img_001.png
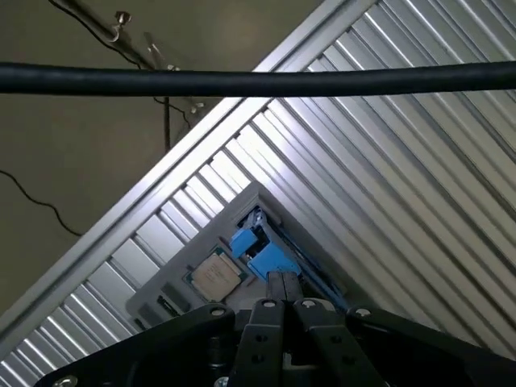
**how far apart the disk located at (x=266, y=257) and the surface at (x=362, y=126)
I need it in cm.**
~21.5 centimetres.

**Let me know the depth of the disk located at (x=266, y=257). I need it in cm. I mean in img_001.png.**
~18.5 centimetres.

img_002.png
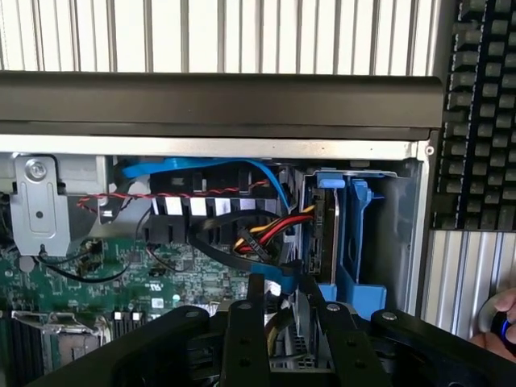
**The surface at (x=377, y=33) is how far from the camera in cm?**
~34.1 centimetres.

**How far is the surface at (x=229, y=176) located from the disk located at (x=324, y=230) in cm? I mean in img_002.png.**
~8.8 centimetres.

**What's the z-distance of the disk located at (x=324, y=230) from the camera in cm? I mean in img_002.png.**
~20.8 centimetres.

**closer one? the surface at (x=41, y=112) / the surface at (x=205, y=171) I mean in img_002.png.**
The surface at (x=41, y=112).

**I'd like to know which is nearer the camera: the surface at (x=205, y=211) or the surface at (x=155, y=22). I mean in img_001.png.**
The surface at (x=205, y=211).

